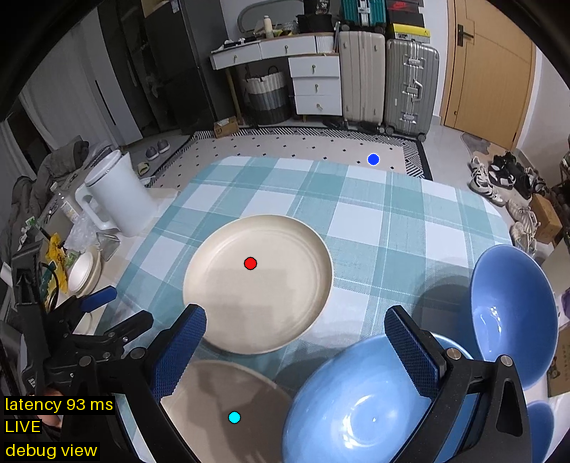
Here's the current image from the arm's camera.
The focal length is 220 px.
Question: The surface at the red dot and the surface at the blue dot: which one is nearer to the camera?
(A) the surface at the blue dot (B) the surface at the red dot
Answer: B

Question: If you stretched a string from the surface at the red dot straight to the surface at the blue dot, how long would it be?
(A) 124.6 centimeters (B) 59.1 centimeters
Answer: A

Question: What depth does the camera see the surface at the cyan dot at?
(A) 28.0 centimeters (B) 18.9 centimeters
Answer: B

